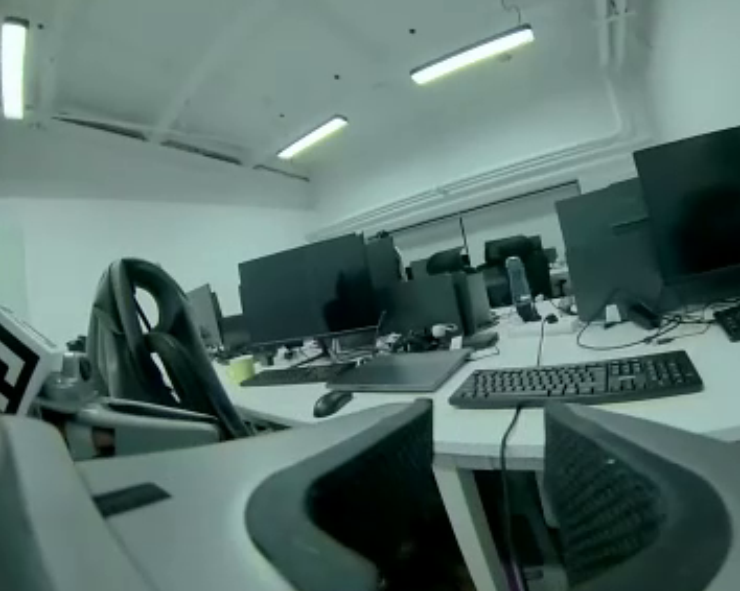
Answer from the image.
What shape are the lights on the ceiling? Long, thin bars
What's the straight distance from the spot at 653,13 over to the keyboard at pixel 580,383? 3.10 meters
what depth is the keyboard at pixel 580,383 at 0.45 meters
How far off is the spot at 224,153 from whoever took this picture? 4.39 meters
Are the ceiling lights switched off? No, they are on.
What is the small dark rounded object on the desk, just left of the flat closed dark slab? It is a computer mouse.
